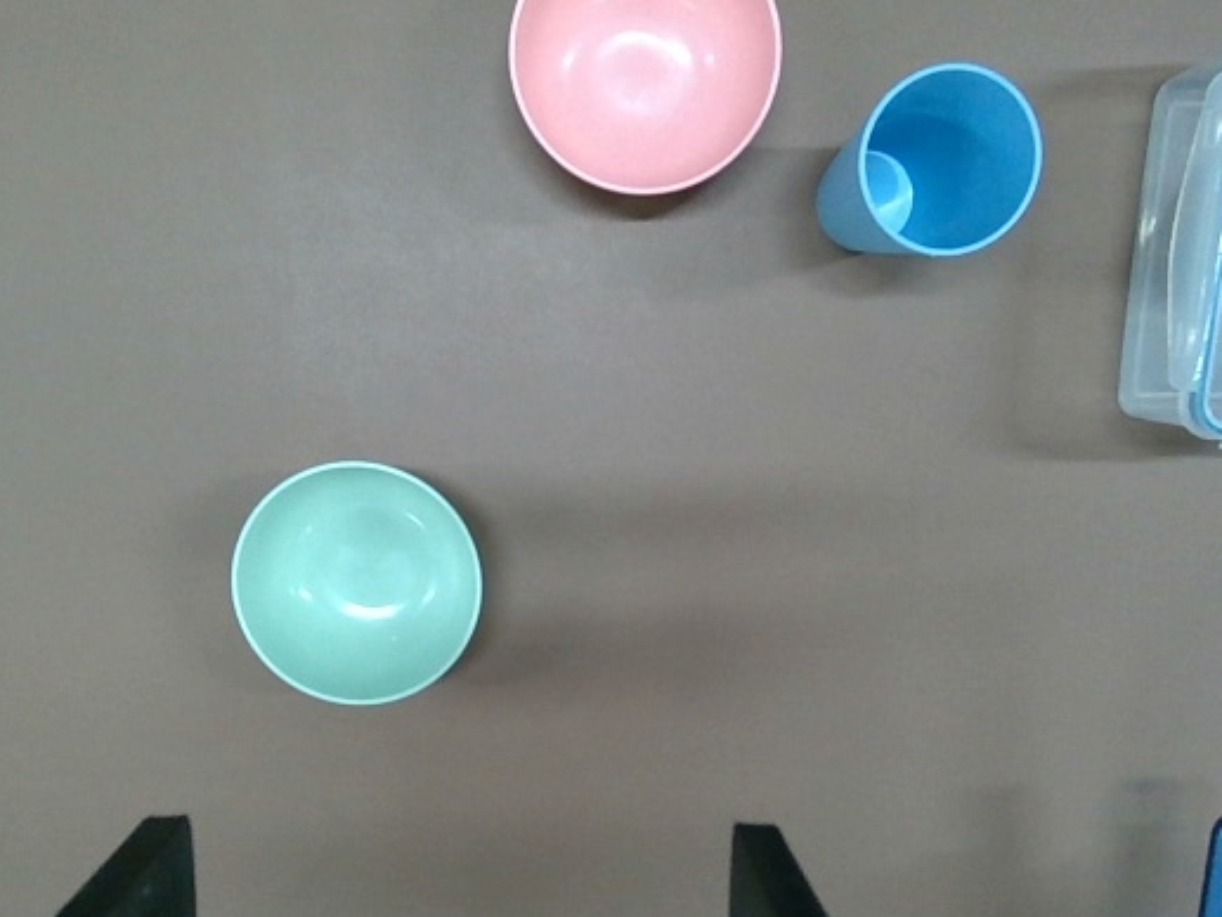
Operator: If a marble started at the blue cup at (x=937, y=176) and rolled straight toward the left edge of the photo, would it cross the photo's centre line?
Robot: Yes.
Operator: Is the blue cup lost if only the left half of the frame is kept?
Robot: Yes.
